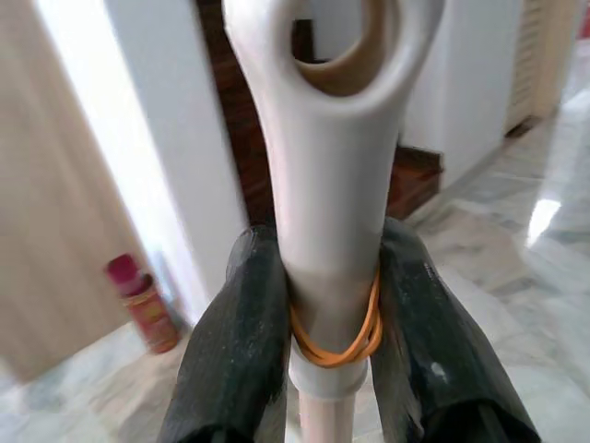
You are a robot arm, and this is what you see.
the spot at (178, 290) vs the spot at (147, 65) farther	The spot at (178, 290).
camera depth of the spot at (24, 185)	90.8 cm.
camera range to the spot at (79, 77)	82.3 cm.
